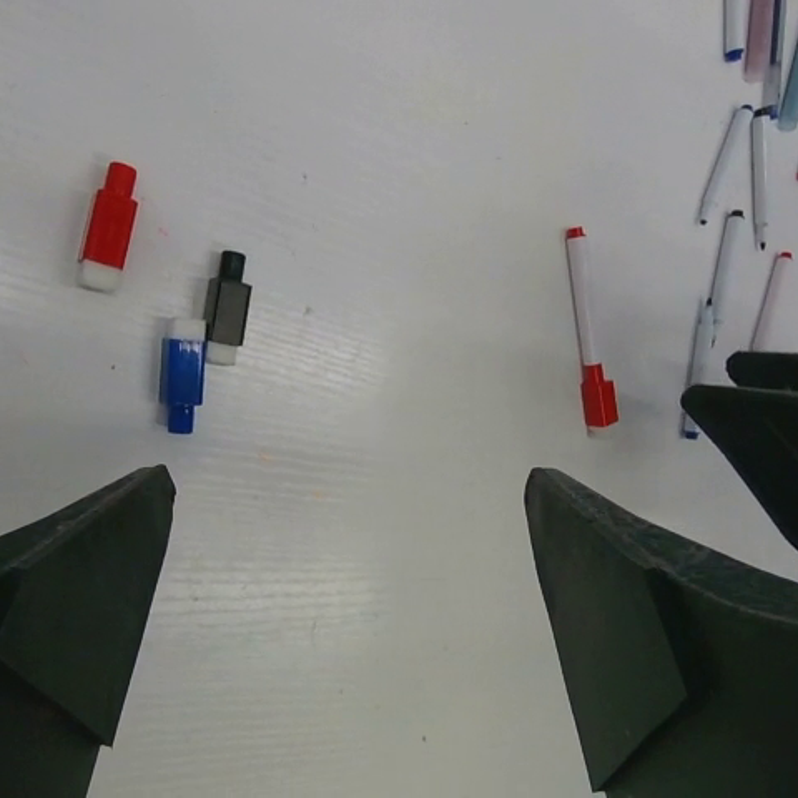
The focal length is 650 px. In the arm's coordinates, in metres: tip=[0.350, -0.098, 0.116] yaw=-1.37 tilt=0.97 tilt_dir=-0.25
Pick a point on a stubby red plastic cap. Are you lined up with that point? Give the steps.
Stubby red plastic cap: at (599, 391)
Where the gripper would land, going straight down: (204, 440)
Gap right in the picture ≈ 0.206 m
Gap up in the picture ≈ 0.013 m
Picture right, in the arm's axes = (cos(yaw), sin(yaw)) = (cos(-1.37), sin(-1.37)) = (0.199, -0.980)
Picture up, in the arm's axes = (-sin(yaw), cos(yaw)) = (0.980, 0.199)
Move = gap right · picture right + gap up · picture up = 0.206 · (0.199, -0.980) + 0.013 · (0.980, 0.199) = (0.054, -0.199) m
Goal = tip + move = (0.350, -0.098) + (0.054, -0.199) = (0.404, -0.297) m
Length of the move = √(0.054² + (-0.199)²) = 0.206 m
Lined up (within 0.02 m)? 0.206 ≥ 0.02, so no
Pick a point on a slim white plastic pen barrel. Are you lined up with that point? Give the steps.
Slim white plastic pen barrel: at (758, 128)
Where the gripper would land, going straight down: (204, 440)
Gap right in the picture ≈ 0.356 m
Gap up in the picture ≈ 0.176 m
Picture right, in the arm's axes = (cos(yaw), sin(yaw)) = (cos(-1.37), sin(-1.37)) = (0.199, -0.980)
Picture up, in the arm's axes = (-sin(yaw), cos(yaw)) = (0.980, 0.199)
Move = gap right · picture right + gap up · picture up = 0.356 · (0.199, -0.980) + 0.176 · (0.980, 0.199) = (0.243, -0.314) m
Goal = tip + move = (0.350, -0.098) + (0.243, -0.314) = (0.593, -0.412) m
Length of the move = √(0.243² + (-0.314)²) = 0.397 m
Lined up (within 0.02 m)? 0.397 ≥ 0.02, so no
